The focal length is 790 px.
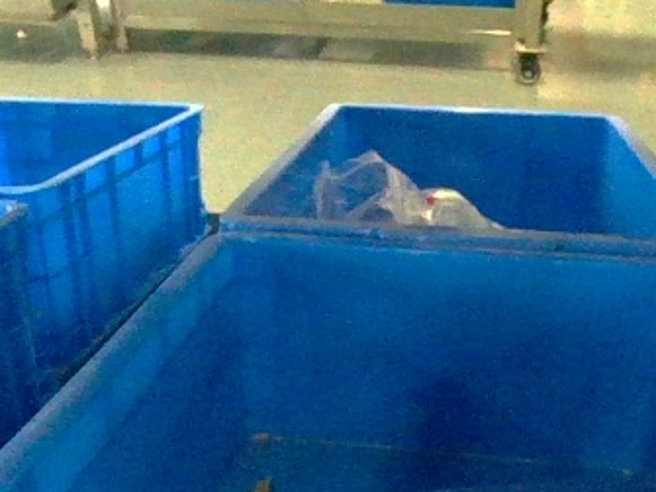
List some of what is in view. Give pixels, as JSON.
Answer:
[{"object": "clear plastic bag", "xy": [388, 198]}]

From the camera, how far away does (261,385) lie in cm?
56.1

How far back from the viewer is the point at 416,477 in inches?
20.73

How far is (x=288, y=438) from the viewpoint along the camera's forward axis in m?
0.570

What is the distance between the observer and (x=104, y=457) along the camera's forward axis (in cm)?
35.0

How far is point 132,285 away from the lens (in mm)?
817

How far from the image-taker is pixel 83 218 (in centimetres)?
71.8

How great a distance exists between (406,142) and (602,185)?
0.236 metres

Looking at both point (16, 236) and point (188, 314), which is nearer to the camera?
point (188, 314)

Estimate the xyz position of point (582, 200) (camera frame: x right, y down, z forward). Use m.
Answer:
(0.301, -0.053, 0.930)

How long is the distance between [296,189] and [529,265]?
10.94 inches

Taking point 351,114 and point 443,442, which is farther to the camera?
point 351,114

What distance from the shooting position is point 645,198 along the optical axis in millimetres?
698

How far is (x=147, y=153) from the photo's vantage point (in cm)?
85.7

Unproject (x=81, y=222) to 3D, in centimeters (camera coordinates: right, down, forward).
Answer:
(-21.4, -1.9, 71.4)

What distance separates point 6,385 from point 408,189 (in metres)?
0.395

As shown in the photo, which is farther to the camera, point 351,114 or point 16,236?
point 351,114

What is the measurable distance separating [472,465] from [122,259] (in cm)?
42.3
